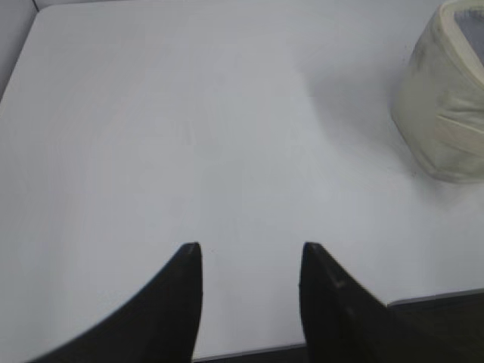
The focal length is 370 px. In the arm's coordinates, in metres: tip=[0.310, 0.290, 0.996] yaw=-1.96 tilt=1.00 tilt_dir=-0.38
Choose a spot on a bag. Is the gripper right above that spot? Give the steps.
Bag: at (445, 105)
Where the gripper would land: below the picture
Gap right in the picture ≈ 0.184 m
Gap up in the picture ≈ 0.213 m
Picture right, in the arm's axes = (cos(yaw), sin(yaw)) = (cos(-1.96), sin(-1.96)) = (-0.379, -0.925)
Picture up, in the arm's axes = (-sin(yaw), cos(yaw)) = (0.925, -0.379)
Move = gap right · picture right + gap up · picture up = 0.184 · (-0.379, -0.925) + 0.213 · (0.925, -0.379) = (0.127, -0.251) m
Goal = tip + move = (0.310, 0.290) + (0.127, -0.251) = (0.437, 0.039) m
Distance to move = √(0.127² + (-0.251)²) = 0.281 m
Lined up (within 0.02 m)? 0.281 ≥ 0.02, so no
